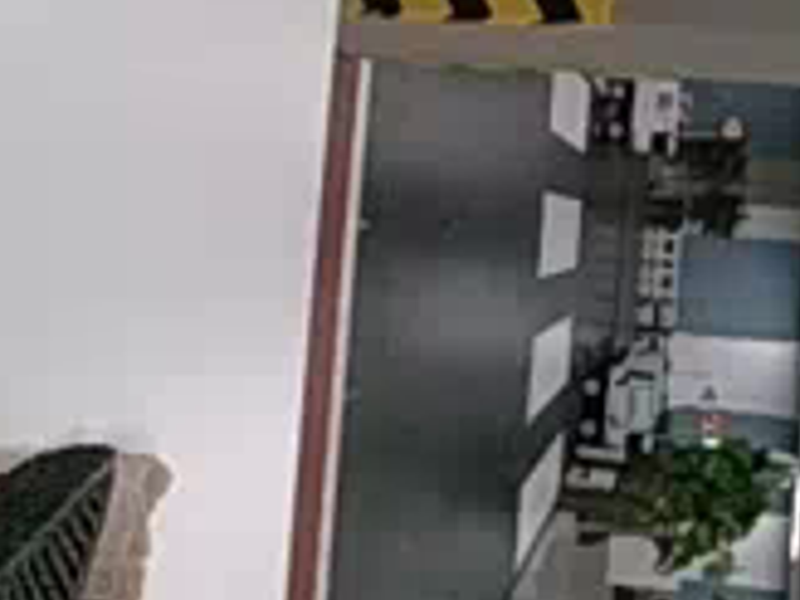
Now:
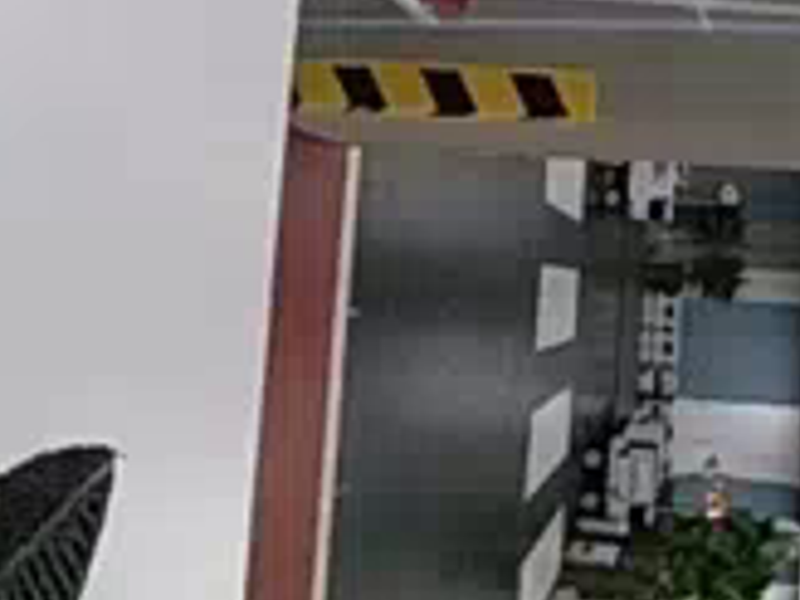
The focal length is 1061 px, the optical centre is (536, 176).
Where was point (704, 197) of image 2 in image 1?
[707, 130]
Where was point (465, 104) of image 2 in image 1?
[481, 9]
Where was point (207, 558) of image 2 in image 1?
[275, 338]
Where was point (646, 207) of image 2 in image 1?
[649, 140]
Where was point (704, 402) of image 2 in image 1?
[702, 336]
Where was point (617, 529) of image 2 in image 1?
[614, 456]
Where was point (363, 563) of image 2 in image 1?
[371, 471]
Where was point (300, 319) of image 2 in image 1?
hidden
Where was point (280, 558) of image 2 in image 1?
hidden
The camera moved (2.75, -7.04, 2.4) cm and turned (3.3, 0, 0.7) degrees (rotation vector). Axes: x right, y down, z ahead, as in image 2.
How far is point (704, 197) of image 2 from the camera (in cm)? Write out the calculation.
Match in image 1: (707, 130)
Lens distortion: small
With the camera's turn undone = (707, 130) rotated by (-3.3, 0, -0.7) degrees = (707, 189)
Shift in y = 189 − 197 = -8 px, too small to triangulate
Estimated depth ≈ 1258.2 cm
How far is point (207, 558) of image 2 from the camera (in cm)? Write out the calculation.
Match in image 1: (275, 338)
Lens distortion: small
With the camera's turn undone = (275, 338) rotated by (-3.3, 0, -0.7) degrees = (275, 404)
Shift in y = 404 − 558 = -154 px
Pixels from centre = 404 − 176 = 228 px
Depth = (focal length × move down − pixels from centre × move ahead) ÷ shift = (1061 × (-7.04) − 228 × 2.4) ÷ (-154) = (-7469.44 − 547.2) ÷ (-154) = -8016.64 ÷ (-154) = 52.1 cm
